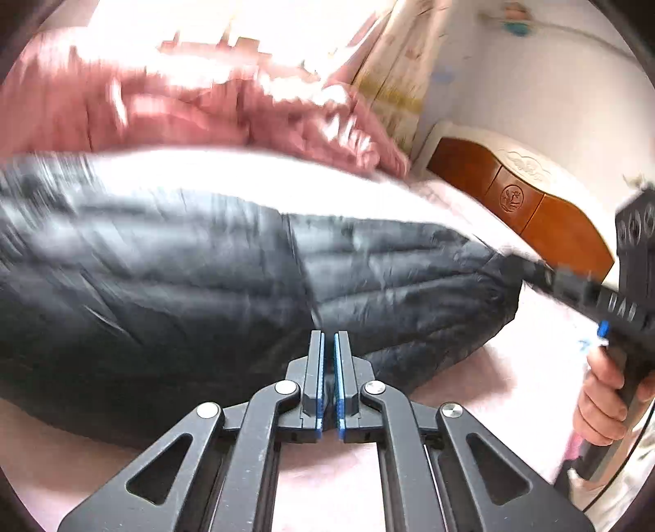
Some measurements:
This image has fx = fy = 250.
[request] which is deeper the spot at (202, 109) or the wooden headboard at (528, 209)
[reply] wooden headboard at (528, 209)
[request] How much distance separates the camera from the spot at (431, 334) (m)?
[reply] 0.184
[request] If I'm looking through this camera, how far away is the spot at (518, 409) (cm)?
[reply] 21.2
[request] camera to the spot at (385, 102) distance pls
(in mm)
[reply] 1096
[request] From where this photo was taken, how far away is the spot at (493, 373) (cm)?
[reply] 25.0
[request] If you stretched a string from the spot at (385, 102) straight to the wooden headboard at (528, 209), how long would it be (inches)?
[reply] 36.3
